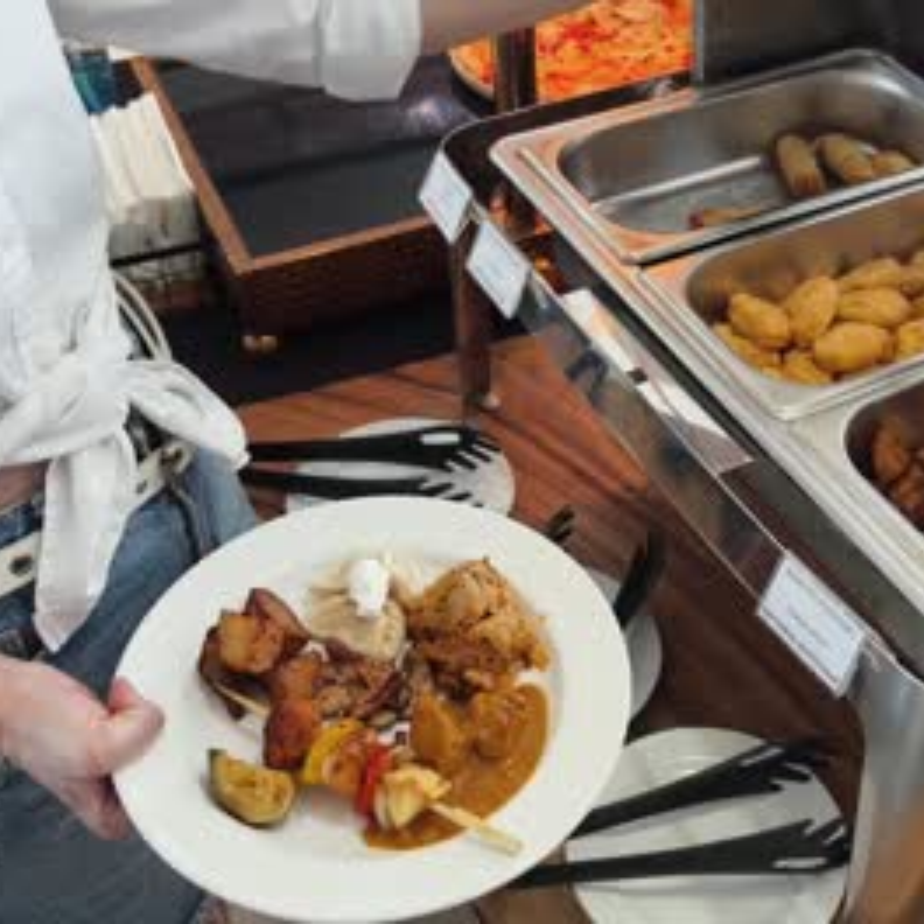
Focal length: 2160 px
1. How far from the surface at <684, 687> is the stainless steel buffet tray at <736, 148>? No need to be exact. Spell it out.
thirty-eight centimetres
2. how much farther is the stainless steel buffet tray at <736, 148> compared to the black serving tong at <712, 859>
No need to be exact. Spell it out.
twenty-nine centimetres
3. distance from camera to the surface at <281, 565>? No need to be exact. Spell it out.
one hundred sixteen centimetres
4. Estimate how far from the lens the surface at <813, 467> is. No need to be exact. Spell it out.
one hundred twelve centimetres
